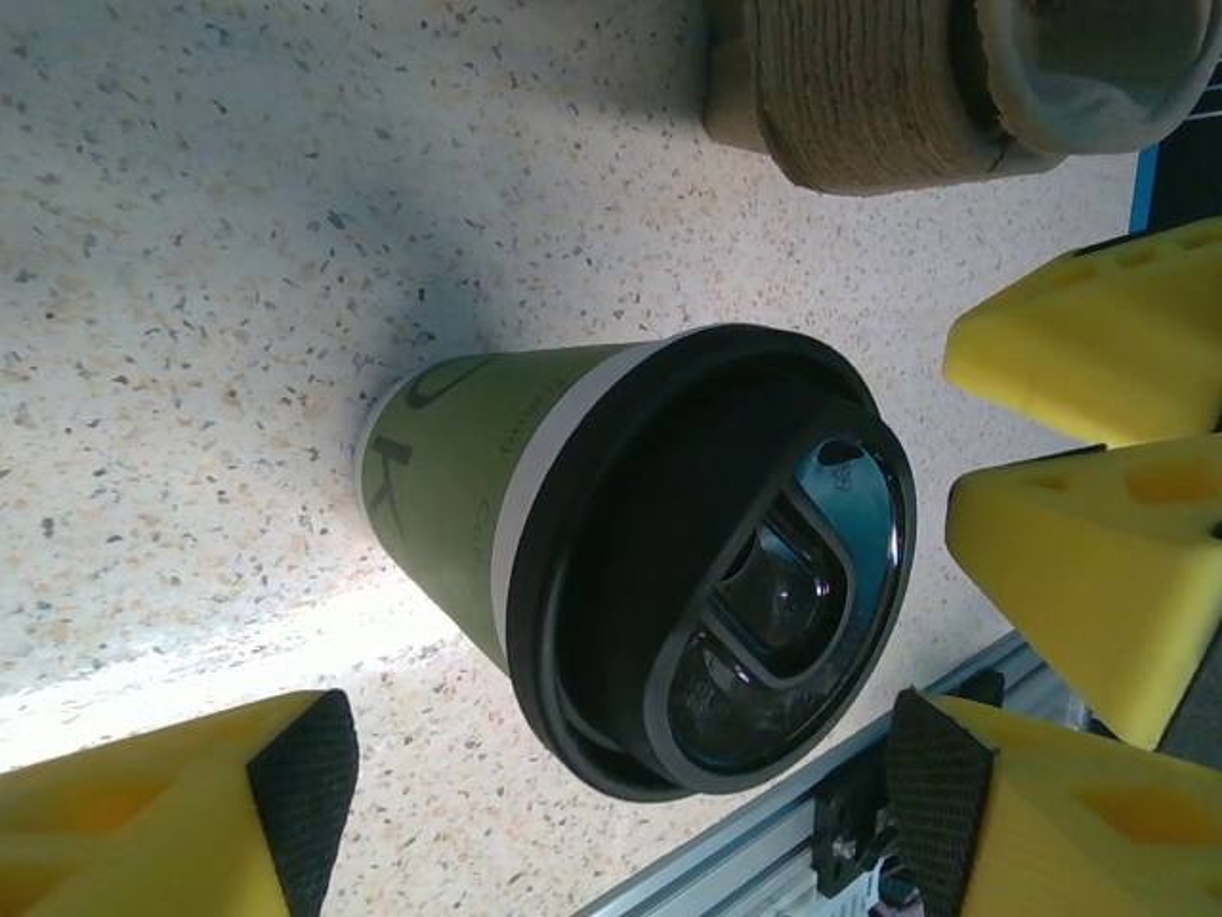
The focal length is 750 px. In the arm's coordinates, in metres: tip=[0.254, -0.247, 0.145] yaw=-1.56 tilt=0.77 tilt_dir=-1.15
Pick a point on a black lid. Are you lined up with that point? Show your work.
Black lid: pixel (711, 568)
Going straight down, the gripper lands at: (524, 669)
Gap right in the image ≈ 0.018 m
Gap up in the image ≈ 0.017 m
Image right, in the arm's axes = (cos(yaw), sin(yaw)) = (cos(-1.56), sin(-1.56)) = (0.011, -1.000)
Image up, in the arm's axes = (-sin(yaw), cos(yaw)) = (1.000, 0.011)
Move = gap right * image right + gap up * image up = 0.018 * (0.011, -1.000) + 0.017 * (1.000, 0.011) = (0.017, -0.018) m
New position = tip + move = (0.254, -0.247) + (0.017, -0.018) = (0.271, -0.265) m
Length of the move = sqrt(0.017^2 + (-0.018)^2) = 0.025 m
Lined up (within 0.02 m)? 0.025 >= 0.02, so no
